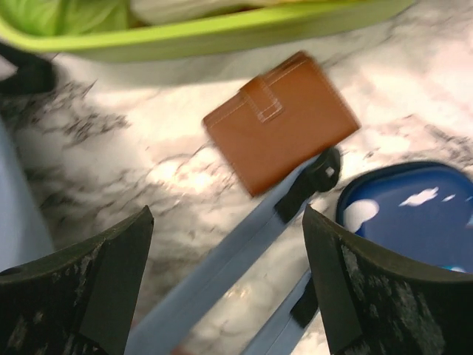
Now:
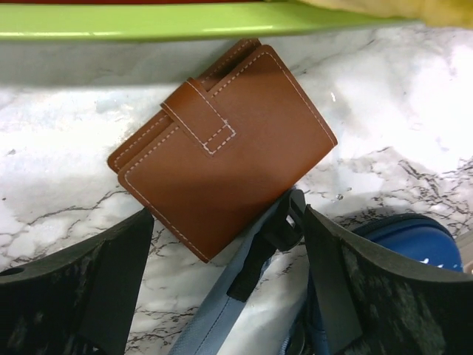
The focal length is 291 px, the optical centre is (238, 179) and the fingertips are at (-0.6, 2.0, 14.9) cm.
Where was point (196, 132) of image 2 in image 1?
[256, 106]
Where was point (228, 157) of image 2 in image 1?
[274, 124]
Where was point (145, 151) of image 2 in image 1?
[223, 115]
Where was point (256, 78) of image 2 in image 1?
[298, 75]
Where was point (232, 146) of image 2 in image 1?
[278, 116]
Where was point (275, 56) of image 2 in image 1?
[313, 63]
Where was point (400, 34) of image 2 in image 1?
[415, 29]
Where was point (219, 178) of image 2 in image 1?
[269, 136]
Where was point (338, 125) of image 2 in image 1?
[364, 99]
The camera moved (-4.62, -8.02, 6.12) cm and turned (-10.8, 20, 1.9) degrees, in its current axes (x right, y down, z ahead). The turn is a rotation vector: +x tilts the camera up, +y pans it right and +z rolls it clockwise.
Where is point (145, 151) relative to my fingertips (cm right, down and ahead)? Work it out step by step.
In image 1: (223, 115)
Lens distortion: small
Without the rotation = (223, 115) rotated by (10.8, -20, -1.9) degrees = (106, 47)
Shift in y = 47 − 151 = -104 px
Pixels from centre = 47 − 179 = -132 px
Depth = (focal length × move down − pixels from centre × move ahead) / shift = (291 × (-8.02) − (-132) × 6.12) / (-104) = (-2333.82 − (-807.84)) / (-104) = -1525.98 / (-104) = 14.7 cm
Right of the camera = (x − centre x) × depth / focal length = (145 − 238) × 14.7 / 291 = -4.7 cm
Down from the camera = (y − centre y) × depth / focal length = (151 − 179) × 14.7 / 291 = -1.4 cm
Offset = (right, down, depth) − fingertips = (-4.7, -1.4, 14.7) − (-0.6, 2.0, 14.9) = (-4.1, -3.4, -0.2) cm
Would closing now pinch that exact spot? no
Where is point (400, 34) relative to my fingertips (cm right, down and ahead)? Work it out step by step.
In image 1: (415, 29)
Lens distortion: small
Without the rotation = (415, 29) rotated by (10.8, -20, -1.9) degrees = (303, -25)
Shift in x = 303 − 400 = -97 px
Pixels from centre = 303 − 238 = 65 px
Depth = (focal length × move right − pixels from centre × move ahead) / shift = (291 × (-4.62) − 65 × 6.12) / (-97) = (-1344.42 − 397.8) / (-97) = -1742.22 / (-97) = 18.0 cm
Right of the camera ≈ 10.2 cm
Down from the camera ≈ -9.1 cm
Offset = (right, down, depth) − fingertips = (10.2, -9.1, 18.0) − (-0.6, 2.0, 14.9) = (10.8, -11.1, 3.1) cm
Would closing now pinch that exact spot? no
